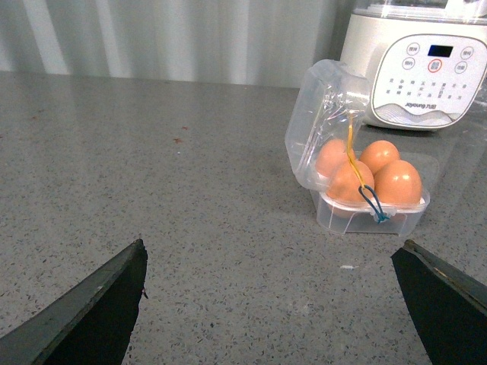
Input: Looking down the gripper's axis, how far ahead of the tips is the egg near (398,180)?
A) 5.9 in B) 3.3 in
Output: A
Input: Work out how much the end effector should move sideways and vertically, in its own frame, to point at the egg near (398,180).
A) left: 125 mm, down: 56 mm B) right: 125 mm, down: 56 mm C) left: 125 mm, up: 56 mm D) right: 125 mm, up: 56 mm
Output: B
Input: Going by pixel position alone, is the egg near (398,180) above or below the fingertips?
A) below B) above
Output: B
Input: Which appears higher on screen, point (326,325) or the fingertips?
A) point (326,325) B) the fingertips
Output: B
